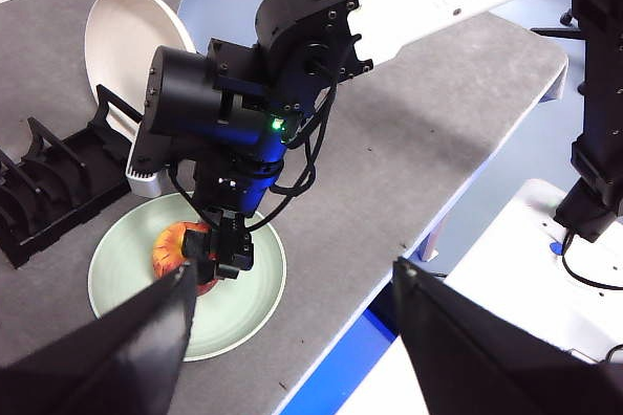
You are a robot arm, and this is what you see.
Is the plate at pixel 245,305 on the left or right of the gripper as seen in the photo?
Left

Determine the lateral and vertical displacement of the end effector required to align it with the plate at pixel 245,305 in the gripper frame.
0.052 m to the left and 0.228 m down

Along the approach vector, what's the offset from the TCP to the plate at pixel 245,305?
About 0.306 m

